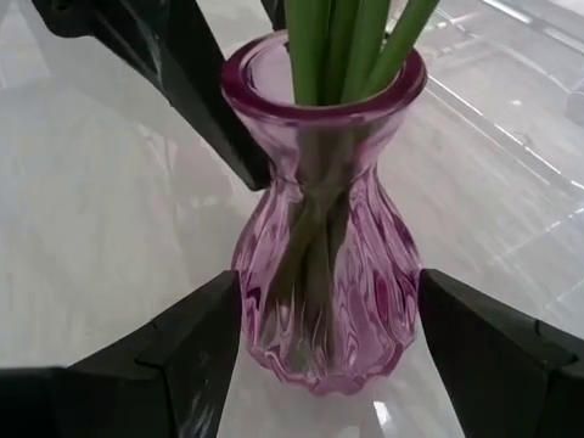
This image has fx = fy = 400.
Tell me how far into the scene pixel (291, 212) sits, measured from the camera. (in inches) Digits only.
3.9
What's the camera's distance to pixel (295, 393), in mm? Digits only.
147
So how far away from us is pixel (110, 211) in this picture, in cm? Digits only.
20.1
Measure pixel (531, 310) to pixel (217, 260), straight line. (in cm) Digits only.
14.0
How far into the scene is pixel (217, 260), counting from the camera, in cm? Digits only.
18.3
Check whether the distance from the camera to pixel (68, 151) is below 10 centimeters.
no
